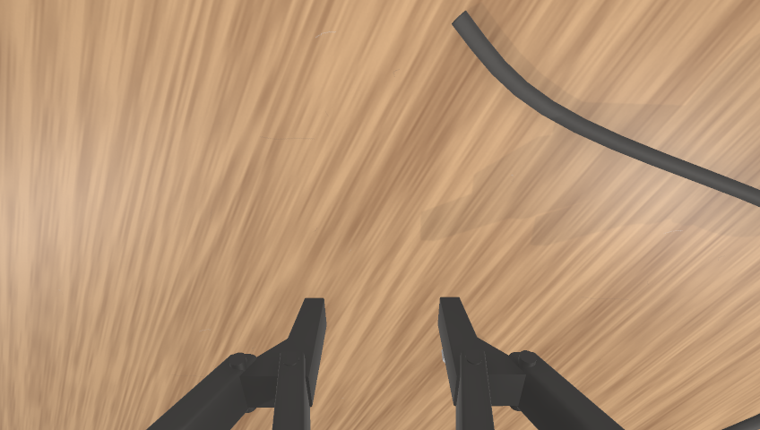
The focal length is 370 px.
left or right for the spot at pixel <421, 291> right
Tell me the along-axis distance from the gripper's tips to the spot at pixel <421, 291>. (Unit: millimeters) 32
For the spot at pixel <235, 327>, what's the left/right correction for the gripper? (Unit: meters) 0.074 to the left
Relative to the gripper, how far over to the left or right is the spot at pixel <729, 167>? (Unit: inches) 5.0 to the right
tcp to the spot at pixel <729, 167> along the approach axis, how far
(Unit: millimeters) 26
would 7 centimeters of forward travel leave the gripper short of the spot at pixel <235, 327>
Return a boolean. False
